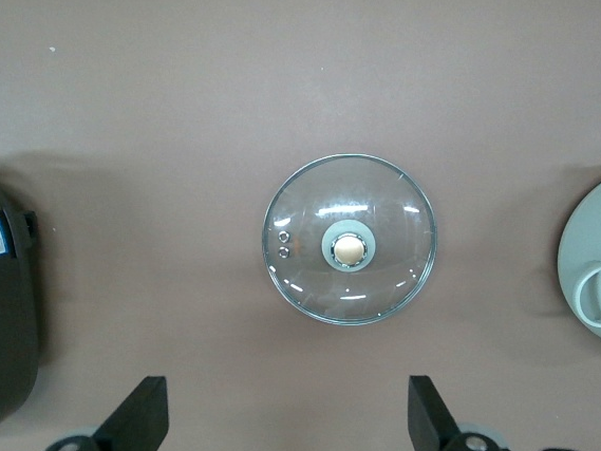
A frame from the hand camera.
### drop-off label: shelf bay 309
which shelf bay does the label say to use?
bay 309

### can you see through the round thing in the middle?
yes, it's clear enough to see the surface underneath.

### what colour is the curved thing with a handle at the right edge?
pale green

### If you measured straight from the lid at (349, 252) to the spot at (597, 279) with a ruler, what would you get? Answer in centimetres.
~28.5 cm.

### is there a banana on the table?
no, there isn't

